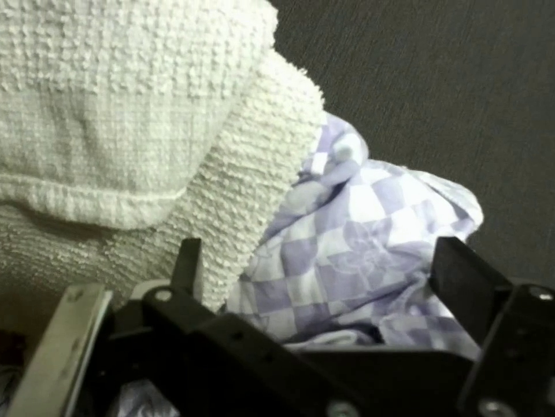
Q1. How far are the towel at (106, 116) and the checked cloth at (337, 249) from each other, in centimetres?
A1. The real-world distance between the towel at (106, 116) and the checked cloth at (337, 249) is approximately 10 centimeters.

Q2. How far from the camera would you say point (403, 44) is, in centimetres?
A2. Point (403, 44) lies at roughly 125 centimeters from the camera.

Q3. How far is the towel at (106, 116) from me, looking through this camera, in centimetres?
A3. Along the camera's viewing axis, the towel at (106, 116) is 14 centimeters out.

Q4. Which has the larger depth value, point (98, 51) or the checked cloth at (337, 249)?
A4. Ranking point (98, 51) and the checked cloth at (337, 249) by depth, the farther comes out as the checked cloth at (337, 249).

